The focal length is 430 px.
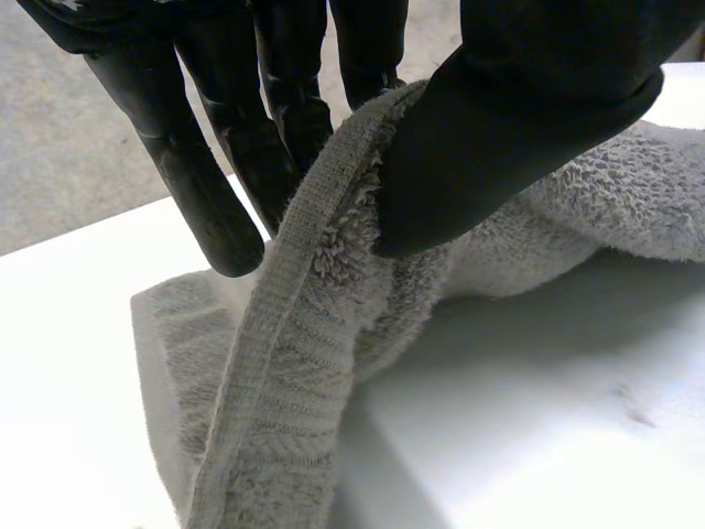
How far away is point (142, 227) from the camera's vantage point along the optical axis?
60.7 cm

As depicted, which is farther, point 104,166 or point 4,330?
point 104,166

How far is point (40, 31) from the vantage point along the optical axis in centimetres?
56.3

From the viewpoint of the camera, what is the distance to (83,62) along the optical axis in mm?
594

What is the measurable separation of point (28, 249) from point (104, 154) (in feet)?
0.566

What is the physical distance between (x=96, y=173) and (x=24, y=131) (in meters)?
0.098

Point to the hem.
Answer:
(259,316)

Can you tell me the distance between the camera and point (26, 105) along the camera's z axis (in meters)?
0.583

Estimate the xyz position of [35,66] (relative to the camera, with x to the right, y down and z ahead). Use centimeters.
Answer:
(-42.4, -26.9, 57.3)

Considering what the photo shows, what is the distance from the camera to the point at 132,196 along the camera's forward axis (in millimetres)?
680

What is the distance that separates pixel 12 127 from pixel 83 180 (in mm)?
103

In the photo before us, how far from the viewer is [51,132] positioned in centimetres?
60.5

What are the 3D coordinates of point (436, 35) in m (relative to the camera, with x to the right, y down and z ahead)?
(0.157, -0.437, 0.808)

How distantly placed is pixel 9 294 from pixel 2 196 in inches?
7.66

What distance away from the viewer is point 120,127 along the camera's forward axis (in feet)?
2.100

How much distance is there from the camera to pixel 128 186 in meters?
0.672
